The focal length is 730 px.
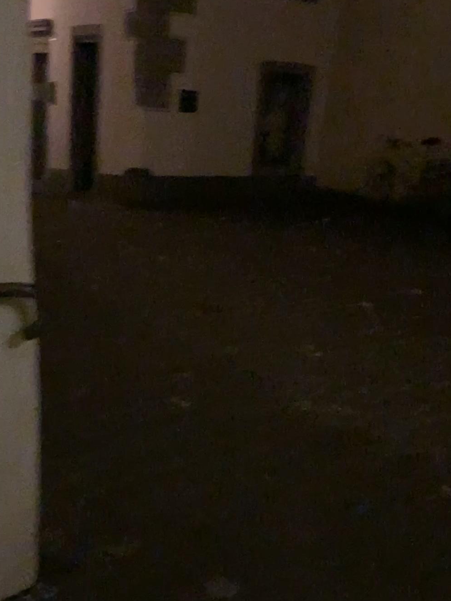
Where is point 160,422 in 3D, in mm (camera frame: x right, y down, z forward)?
(-265, 498, 2962)

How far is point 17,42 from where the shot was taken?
1535 millimetres

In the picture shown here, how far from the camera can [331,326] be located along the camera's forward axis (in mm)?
4497

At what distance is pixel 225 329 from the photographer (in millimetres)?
4265

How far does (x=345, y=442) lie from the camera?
9.71 feet

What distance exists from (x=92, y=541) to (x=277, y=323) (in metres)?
2.51

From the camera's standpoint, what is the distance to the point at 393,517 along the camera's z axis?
2.41m

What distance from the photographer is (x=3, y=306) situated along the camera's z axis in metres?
1.72

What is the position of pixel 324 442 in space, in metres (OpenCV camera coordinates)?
(0.40, 0.58, 2.94)

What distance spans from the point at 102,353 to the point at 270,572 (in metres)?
1.84

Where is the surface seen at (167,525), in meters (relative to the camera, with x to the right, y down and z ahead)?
(-0.18, 0.70, 2.27)

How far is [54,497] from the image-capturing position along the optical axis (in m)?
2.35

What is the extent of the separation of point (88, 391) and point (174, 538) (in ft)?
3.67

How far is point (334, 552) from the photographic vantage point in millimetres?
2201

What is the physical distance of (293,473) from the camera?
8.75ft
